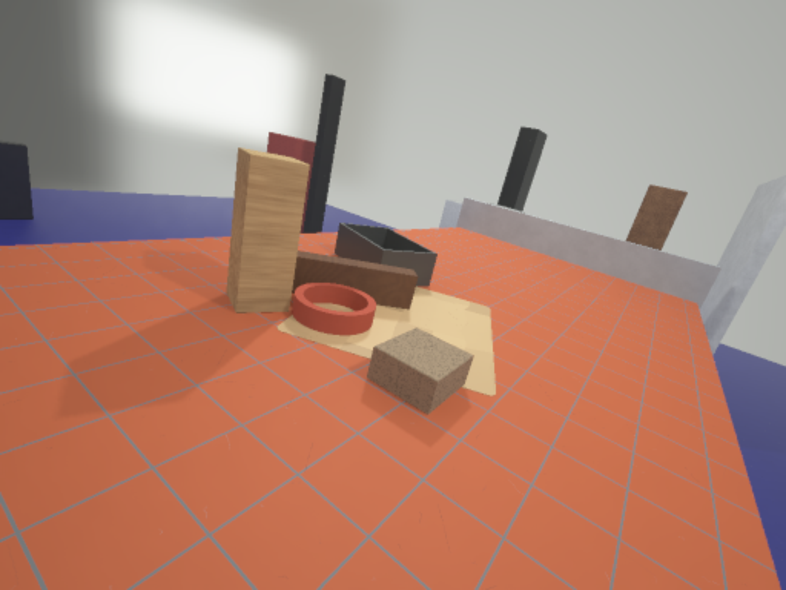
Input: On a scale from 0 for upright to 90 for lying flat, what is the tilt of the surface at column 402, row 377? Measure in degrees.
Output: 0 deg
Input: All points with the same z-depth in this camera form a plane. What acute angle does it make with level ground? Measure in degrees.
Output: 71 deg
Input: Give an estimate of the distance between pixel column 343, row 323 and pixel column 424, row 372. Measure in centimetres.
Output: 13.0 centimeters
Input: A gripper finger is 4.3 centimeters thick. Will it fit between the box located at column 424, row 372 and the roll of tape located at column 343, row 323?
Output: yes
